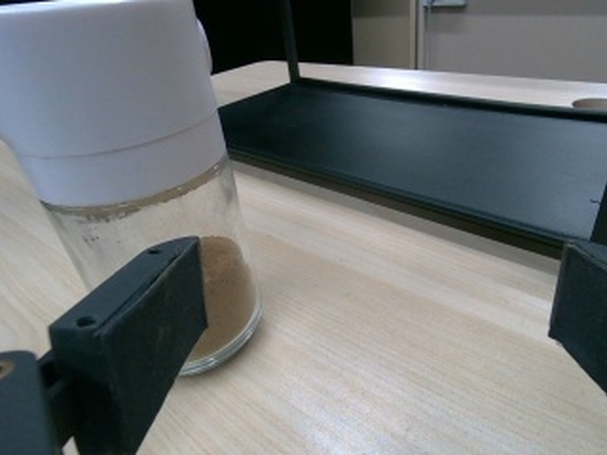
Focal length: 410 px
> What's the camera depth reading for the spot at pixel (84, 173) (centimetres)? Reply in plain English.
It's about 13.2cm away.
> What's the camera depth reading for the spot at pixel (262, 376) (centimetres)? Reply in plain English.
I'd estimate 18.7cm.
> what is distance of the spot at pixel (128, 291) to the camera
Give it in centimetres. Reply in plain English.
Roughly 7.1cm from the viewpoint.
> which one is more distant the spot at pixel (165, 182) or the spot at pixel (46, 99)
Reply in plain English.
The more distant is the spot at pixel (165, 182).
